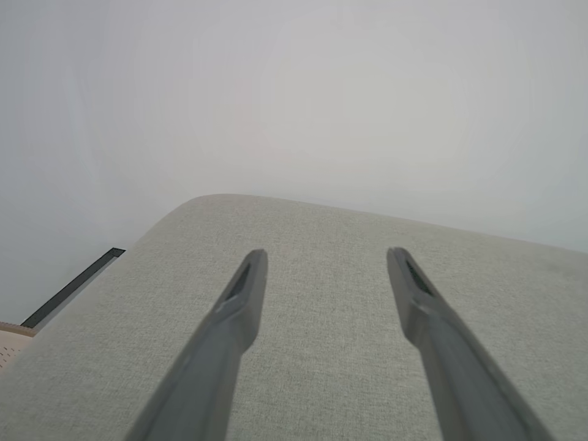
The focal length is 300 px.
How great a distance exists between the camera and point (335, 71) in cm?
50.6

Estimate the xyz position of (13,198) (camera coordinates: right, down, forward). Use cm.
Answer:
(-55.2, -4.3, 62.4)

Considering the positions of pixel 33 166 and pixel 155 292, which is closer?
pixel 155 292

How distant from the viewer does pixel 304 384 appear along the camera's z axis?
0.236 meters

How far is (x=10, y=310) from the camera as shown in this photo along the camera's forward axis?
681 millimetres

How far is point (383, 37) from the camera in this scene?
45.8cm

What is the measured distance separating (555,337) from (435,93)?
414 mm

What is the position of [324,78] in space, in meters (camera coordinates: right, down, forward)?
(0.052, -0.252, 0.517)

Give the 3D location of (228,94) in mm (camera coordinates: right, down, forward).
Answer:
(-124, -237, 569)

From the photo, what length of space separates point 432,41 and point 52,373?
612 mm

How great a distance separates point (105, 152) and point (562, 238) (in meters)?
1.028

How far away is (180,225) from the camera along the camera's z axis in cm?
42.8

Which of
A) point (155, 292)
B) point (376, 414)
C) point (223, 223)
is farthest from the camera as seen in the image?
point (223, 223)

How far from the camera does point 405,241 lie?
0.392 meters

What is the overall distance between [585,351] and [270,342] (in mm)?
286

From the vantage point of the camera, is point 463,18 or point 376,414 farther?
point 463,18

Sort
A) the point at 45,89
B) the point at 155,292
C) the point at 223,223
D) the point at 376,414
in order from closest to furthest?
the point at 376,414
the point at 155,292
the point at 223,223
the point at 45,89

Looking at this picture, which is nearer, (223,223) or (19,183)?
(223,223)

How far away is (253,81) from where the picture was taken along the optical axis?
54.7 centimetres

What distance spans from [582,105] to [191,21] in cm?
70.6

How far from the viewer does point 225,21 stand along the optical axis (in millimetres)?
506

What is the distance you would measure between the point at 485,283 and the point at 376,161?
0.327 m

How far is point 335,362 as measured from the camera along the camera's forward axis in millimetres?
251
